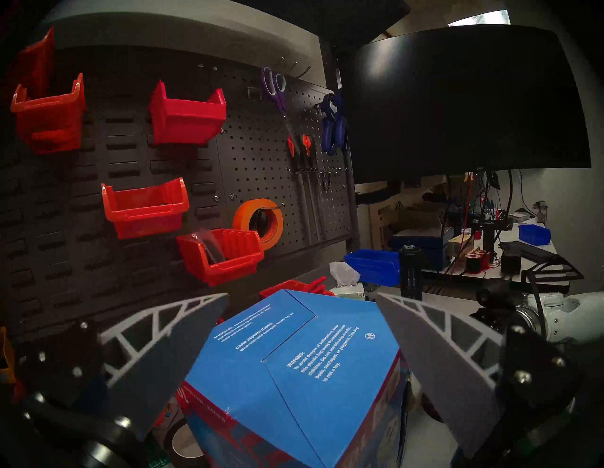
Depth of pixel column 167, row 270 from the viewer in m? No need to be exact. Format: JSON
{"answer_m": 0.43}
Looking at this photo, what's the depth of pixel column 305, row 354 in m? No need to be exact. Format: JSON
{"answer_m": 0.18}
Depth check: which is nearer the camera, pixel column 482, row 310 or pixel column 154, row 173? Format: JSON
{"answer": "pixel column 482, row 310"}
